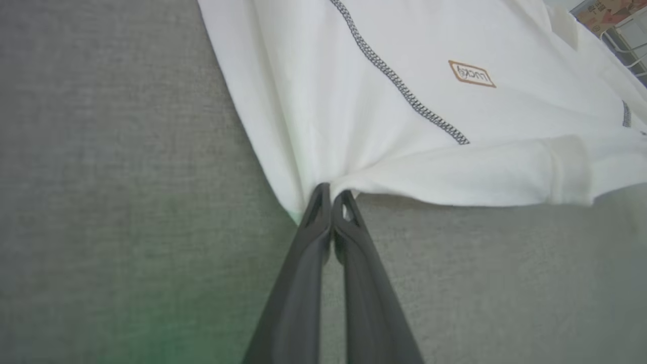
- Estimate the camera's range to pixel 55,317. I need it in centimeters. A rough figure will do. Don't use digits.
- seven centimetres
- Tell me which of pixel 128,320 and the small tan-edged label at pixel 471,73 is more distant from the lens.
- the small tan-edged label at pixel 471,73
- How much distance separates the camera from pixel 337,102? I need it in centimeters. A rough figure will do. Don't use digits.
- thirteen centimetres
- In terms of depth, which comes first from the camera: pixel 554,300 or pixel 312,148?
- pixel 312,148
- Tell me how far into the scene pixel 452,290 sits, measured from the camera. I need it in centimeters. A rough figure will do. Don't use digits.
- thirteen centimetres
